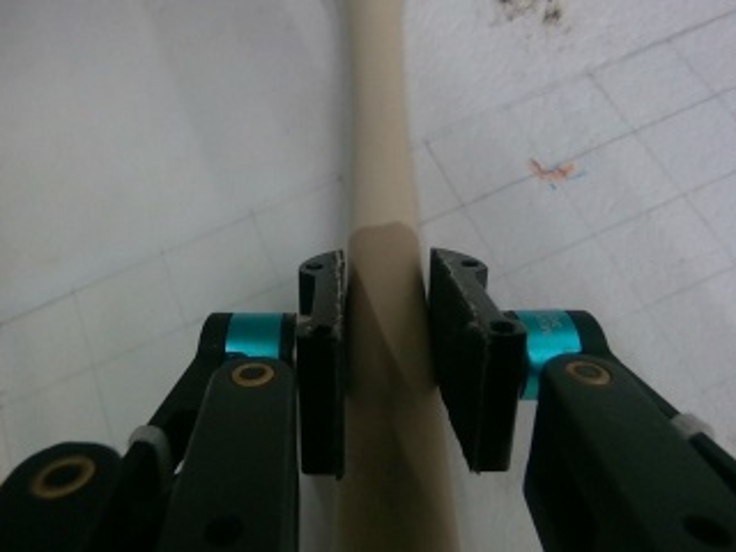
- distance between point column 180, row 369 and point column 679, row 468 (centimetres): 9.5
- point column 477, row 272 z-depth (centimetres): 8.6
- camera depth of point column 1, row 445 (centimetres): 10.6
- viewer distance to point column 125, row 350 (centimetres): 11.3
- depth reading for point column 323, row 410 (centimetres): 7.1
- estimated depth of point column 180, row 369 (centimetres): 11.1
- point column 1, row 81 z distance from camera (centimetres): 13.9
